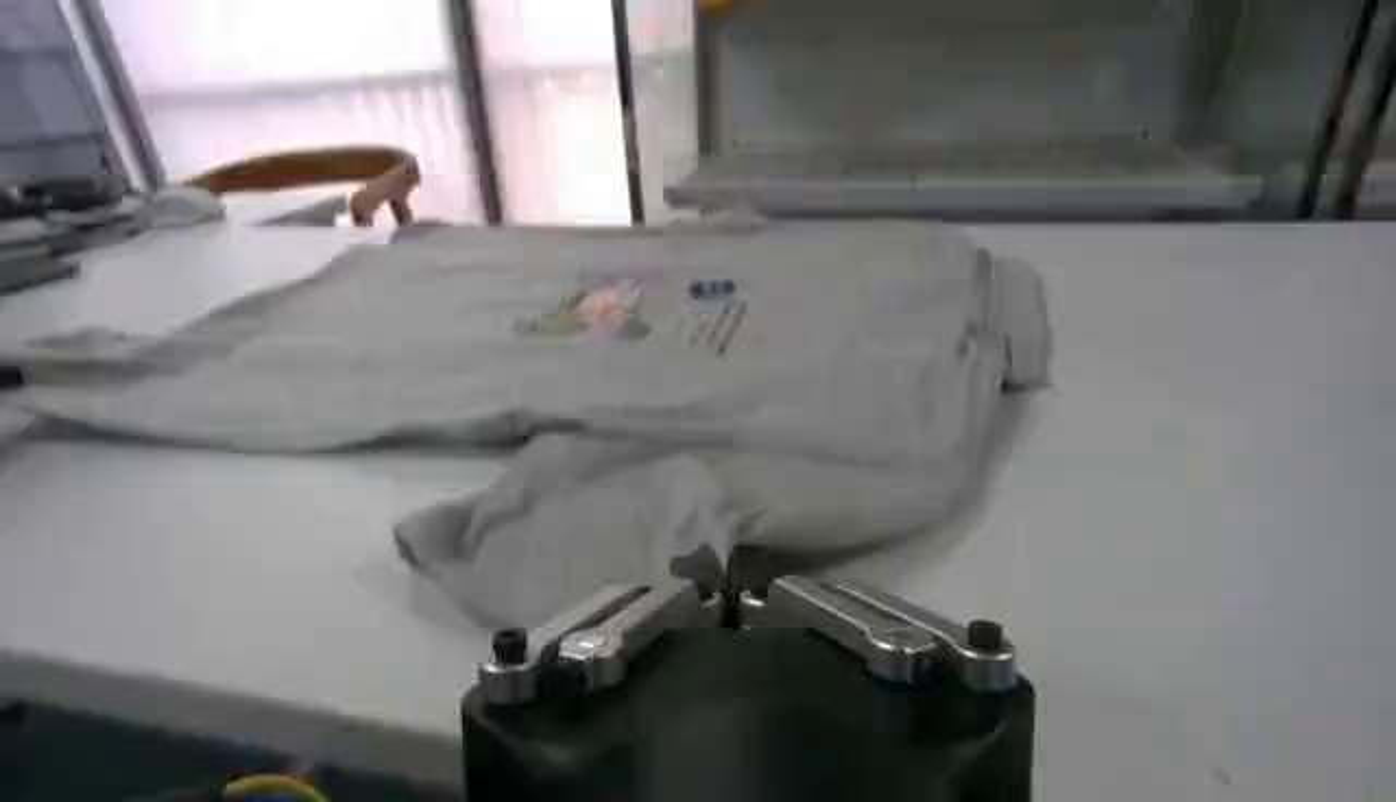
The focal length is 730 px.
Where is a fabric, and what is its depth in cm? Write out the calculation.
Location: (764, 417)
Opposite edges: (126, 434), (990, 417)
Size in pixels = √((990 − 126)² + (434 − 417)²) = 864 px
True size ≈ 42.9 cm
Depth = focal length × true size / size in pixels = 730 × 42.9 / 864 = 36.2 cm
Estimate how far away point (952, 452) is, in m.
0.297
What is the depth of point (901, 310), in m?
0.450
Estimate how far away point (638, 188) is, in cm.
116.2
